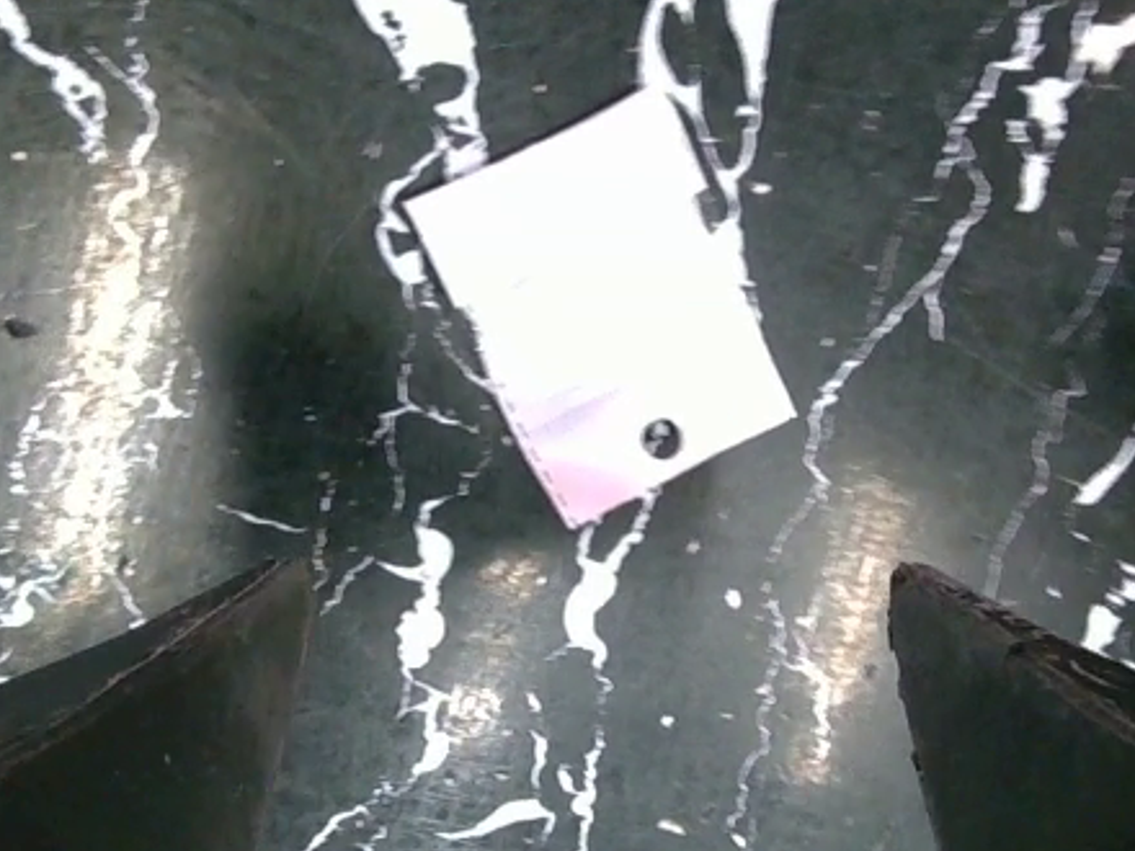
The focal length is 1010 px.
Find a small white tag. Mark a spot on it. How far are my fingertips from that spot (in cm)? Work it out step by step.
Where the fingertips would meet: at (594, 581), depth ≈ 14.9 cm
Small white tag: at (630, 364), depth ≈ 19.4 cm
Forward = object depth − fingertip depth = 19.4 − 14.9 = 4.5 cm
Right of the fingertips ≈ 0.6 cm
Down from the fingertips ≈ -3.6 cm
Total distance = √(forward² + right² + down²) = √(4.5² + 0.6² + (-3.6)²) = 5.8 cm
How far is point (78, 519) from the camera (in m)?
0.18
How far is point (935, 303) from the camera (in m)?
0.21
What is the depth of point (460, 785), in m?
0.21
